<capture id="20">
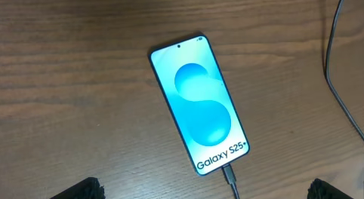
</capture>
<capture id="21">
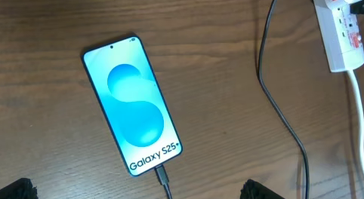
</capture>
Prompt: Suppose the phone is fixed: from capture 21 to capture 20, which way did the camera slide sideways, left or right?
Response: Left

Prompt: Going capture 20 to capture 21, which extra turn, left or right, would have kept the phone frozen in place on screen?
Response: Left

